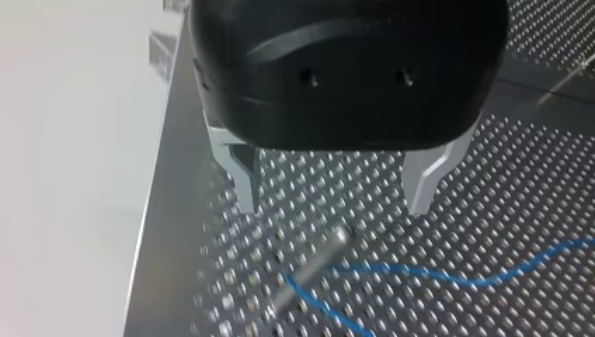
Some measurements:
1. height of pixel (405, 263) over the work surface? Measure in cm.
0.0 cm.
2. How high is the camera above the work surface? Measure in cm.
34.3 cm.
